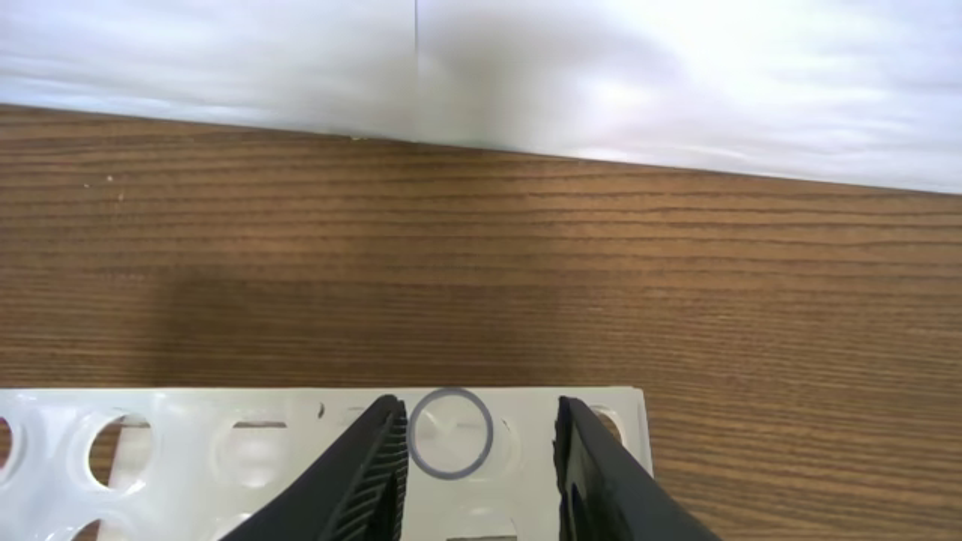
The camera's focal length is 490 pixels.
fingertips to the white perforated plastic rack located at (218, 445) (cm; count right and down and forward as positive):
(-6.3, 1.8, 1.0)
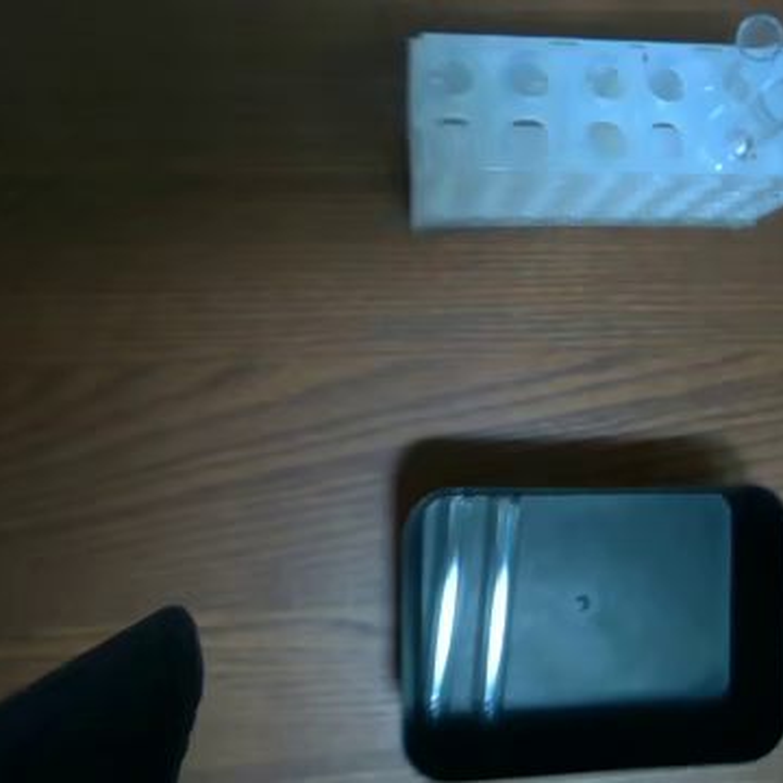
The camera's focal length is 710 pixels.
fingertips to the white perforated plastic rack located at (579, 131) (cm; use signs: + is right and down and forward):
(1.7, -4.3, 22.1)
